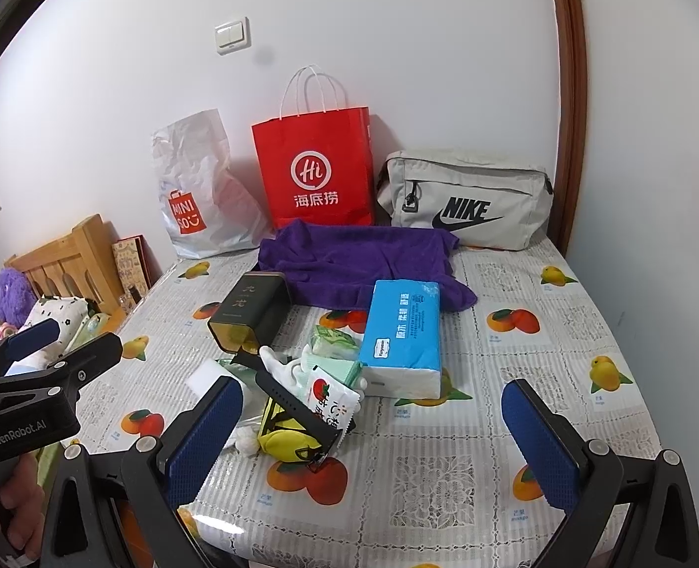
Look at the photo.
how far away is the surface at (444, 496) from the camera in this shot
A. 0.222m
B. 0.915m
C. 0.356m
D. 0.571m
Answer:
A.
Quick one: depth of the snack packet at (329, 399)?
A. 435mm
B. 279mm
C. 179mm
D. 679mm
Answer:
B.
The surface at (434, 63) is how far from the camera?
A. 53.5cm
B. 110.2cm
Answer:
A.
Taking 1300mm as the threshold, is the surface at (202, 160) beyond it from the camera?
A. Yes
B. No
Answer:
B.
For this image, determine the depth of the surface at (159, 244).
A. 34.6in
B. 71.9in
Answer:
A.
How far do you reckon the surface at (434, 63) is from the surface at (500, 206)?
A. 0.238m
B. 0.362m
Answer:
B.
